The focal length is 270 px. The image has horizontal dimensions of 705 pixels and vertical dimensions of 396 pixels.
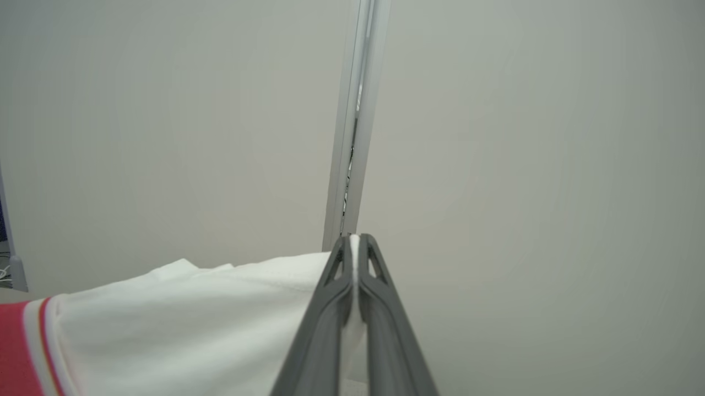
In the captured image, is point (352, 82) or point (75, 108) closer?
point (352, 82)

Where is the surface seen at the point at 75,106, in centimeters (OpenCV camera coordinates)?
(-58.6, -24.0, 55.2)

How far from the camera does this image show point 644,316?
1.619ft

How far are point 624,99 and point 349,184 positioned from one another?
477mm

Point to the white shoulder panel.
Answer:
[193,319]

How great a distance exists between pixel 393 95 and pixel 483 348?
21.38 inches

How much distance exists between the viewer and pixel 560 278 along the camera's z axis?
51.7cm

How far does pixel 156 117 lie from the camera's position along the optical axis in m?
0.550

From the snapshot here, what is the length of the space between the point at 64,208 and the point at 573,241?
107.9 centimetres

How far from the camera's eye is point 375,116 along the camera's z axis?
500mm

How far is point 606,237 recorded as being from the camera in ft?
1.598

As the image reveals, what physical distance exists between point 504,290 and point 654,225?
0.930ft

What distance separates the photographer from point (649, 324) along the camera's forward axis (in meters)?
0.493

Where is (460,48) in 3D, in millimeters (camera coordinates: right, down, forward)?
(183, -291, 455)

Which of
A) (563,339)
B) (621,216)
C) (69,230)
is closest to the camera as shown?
(621,216)

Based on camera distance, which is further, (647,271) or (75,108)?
(75,108)

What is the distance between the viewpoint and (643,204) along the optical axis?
46.3 centimetres

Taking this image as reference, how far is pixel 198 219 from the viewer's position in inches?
23.12
